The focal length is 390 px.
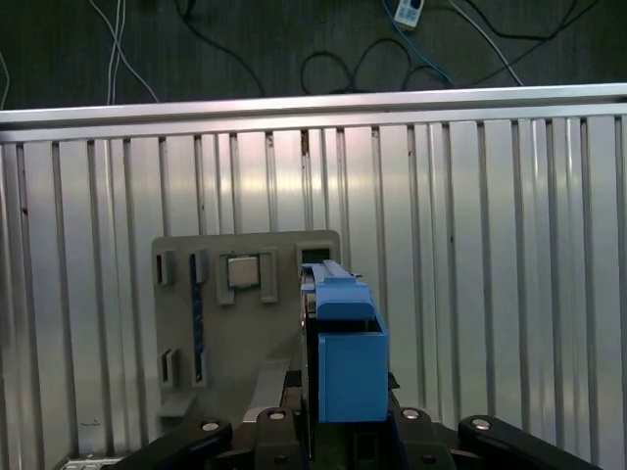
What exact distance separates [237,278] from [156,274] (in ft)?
0.276

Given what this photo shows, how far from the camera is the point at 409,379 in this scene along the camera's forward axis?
1.450 feet

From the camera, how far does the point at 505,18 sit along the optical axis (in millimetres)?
1276

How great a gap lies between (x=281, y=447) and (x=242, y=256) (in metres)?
0.338

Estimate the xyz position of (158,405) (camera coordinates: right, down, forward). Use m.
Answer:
(-0.174, 0.189, 0.438)

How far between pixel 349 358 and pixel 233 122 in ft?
1.235

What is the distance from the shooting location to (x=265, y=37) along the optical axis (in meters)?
1.257

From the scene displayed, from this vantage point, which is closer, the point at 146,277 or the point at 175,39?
the point at 146,277

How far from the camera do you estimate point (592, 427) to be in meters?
0.452

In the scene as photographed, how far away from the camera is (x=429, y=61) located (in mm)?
1271

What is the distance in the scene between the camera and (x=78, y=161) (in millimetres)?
433

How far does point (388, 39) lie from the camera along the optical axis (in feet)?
4.152

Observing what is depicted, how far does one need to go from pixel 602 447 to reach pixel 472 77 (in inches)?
45.44

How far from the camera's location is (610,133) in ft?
1.443

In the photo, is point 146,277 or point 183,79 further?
point 183,79

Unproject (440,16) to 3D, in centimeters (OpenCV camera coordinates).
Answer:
(42.6, -73.7, 126.9)

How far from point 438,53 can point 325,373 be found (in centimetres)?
139.5

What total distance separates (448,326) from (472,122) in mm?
233

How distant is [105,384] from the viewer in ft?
1.443

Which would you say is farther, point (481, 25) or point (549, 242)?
point (481, 25)

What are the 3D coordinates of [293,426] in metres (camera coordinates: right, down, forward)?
(-0.005, 0.052, 0.107)
